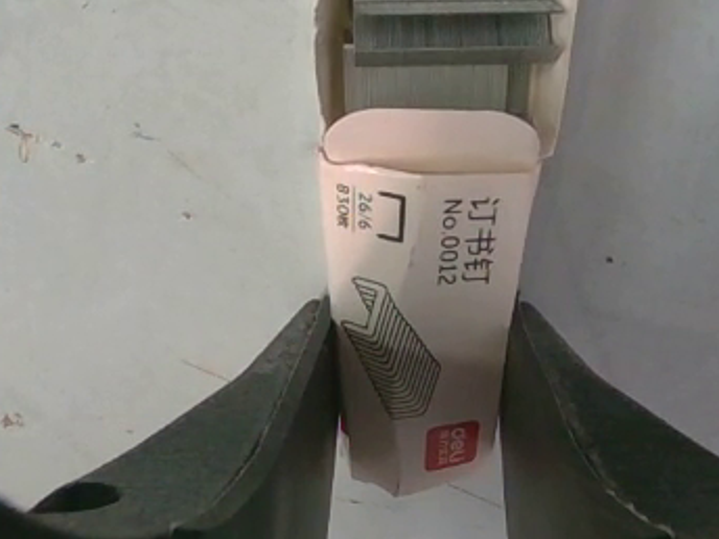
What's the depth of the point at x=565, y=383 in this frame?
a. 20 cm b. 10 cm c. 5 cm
b. 10 cm
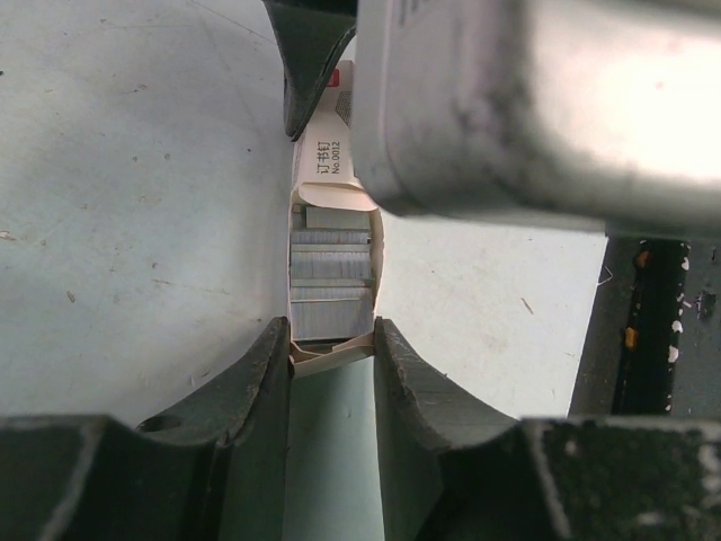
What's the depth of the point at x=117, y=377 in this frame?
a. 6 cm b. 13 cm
b. 13 cm
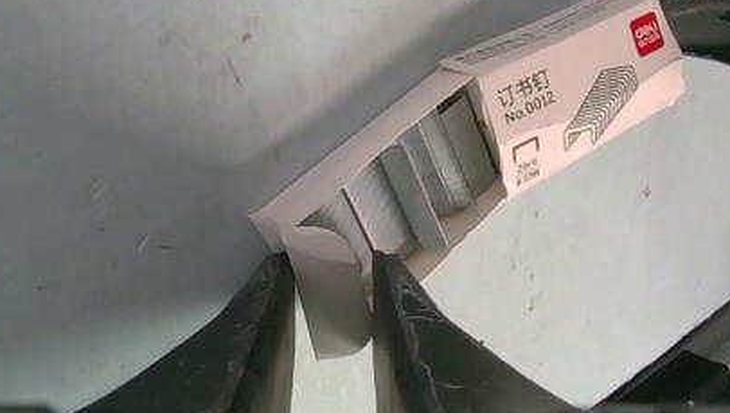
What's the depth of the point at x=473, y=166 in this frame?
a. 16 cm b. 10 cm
a. 16 cm
